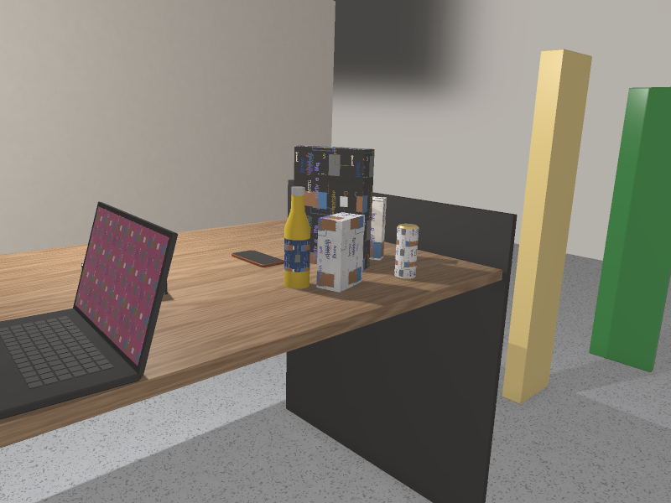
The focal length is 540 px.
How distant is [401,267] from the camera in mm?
1329

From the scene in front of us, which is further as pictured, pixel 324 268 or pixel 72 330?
pixel 324 268

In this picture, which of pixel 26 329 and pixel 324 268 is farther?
pixel 324 268

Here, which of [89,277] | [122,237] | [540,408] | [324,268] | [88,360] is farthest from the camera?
[540,408]

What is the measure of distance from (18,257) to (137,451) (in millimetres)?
930

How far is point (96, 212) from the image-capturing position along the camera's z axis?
1.02 m

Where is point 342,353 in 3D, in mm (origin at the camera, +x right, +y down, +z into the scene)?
(27, 380, 2004)

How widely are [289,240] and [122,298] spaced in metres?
0.43

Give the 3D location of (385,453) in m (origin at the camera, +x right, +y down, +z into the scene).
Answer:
(0.177, 0.717, 1.910)

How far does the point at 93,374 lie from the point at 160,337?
17.4cm

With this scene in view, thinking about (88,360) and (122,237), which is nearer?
(88,360)

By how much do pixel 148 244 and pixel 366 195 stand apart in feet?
2.18

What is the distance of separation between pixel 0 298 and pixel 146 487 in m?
0.98

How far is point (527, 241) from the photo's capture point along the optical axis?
89.91 inches

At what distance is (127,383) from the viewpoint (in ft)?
2.53

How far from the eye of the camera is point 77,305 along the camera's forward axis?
102.0cm

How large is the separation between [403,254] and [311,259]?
0.27 m

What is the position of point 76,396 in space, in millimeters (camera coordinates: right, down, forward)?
(-352, 198, 730)

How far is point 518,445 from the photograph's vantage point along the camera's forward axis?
2110mm

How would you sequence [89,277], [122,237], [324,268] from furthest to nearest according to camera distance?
[324,268] > [89,277] > [122,237]

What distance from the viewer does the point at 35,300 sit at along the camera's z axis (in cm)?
110.9

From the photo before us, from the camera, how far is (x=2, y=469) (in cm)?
187.8

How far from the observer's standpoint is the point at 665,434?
2.22m
